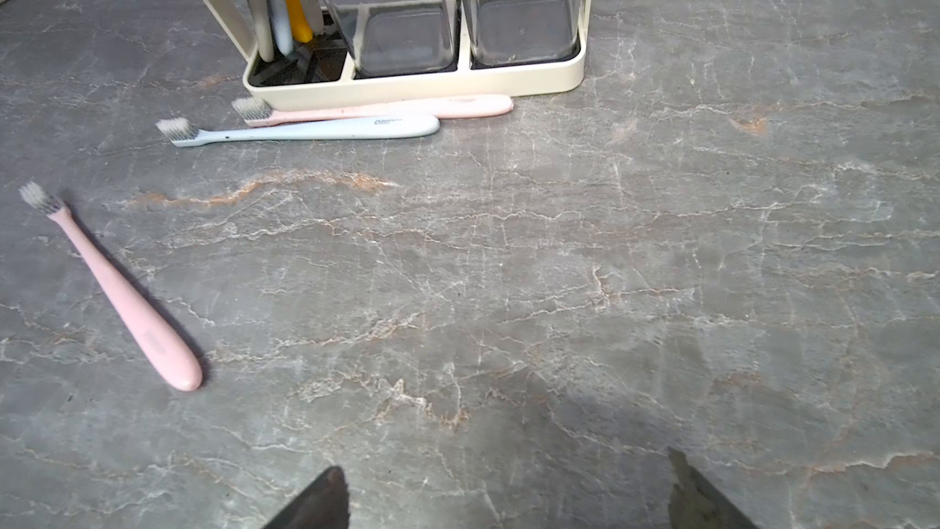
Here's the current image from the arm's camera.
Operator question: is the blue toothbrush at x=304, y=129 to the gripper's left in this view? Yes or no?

Yes

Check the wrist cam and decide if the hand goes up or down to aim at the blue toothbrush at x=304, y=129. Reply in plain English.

For pointing at the blue toothbrush at x=304, y=129, the required shift in the wrist image is up.

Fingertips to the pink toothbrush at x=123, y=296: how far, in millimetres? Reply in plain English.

The Euclidean distance from the gripper fingertips to the pink toothbrush at x=123, y=296 is 241 millimetres.

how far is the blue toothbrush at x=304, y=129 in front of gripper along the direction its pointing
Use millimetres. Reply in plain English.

The forward offset of the blue toothbrush at x=304, y=129 from the gripper's fingertips along the gripper's axis is 196 millimetres.

